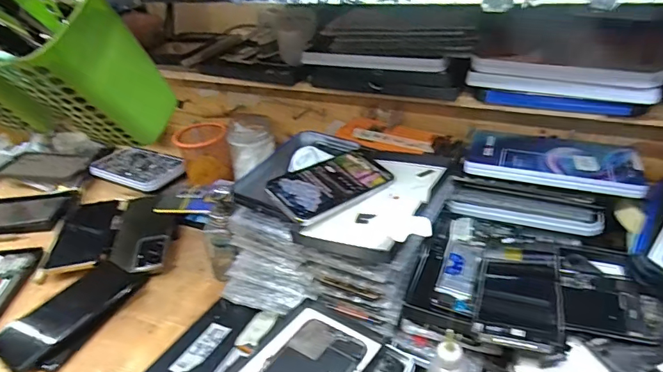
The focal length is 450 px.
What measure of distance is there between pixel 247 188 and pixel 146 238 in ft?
0.73

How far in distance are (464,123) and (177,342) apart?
1.445 ft

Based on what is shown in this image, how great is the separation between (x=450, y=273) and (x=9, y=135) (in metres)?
0.84

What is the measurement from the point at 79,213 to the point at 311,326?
0.48 meters

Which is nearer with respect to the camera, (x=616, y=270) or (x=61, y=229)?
(x=616, y=270)

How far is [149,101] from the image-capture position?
1.194ft

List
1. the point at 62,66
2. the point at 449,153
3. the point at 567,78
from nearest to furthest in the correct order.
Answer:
1. the point at 62,66
2. the point at 567,78
3. the point at 449,153

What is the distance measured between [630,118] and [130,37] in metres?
0.47

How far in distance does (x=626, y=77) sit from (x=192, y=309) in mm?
532

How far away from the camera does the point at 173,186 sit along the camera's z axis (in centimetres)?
78.3

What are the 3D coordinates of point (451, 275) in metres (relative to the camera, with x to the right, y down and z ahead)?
(0.125, 0.093, 0.470)

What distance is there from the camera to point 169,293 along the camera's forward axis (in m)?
0.58

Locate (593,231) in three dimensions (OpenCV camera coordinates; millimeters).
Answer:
(301, 52, 516)

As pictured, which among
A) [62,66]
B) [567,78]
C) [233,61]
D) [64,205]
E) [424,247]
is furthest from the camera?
[64,205]

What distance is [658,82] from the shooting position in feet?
1.33

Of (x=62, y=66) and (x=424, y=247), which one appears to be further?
(x=424, y=247)

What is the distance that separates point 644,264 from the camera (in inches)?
16.01

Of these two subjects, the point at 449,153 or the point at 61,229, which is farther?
the point at 61,229

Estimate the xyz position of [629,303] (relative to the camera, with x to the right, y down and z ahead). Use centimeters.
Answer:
(26.9, 10.7, 40.6)

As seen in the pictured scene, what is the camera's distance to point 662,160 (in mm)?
529

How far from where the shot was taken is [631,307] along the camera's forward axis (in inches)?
15.85

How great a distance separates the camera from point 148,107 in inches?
14.36

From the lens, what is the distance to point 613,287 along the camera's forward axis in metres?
0.43
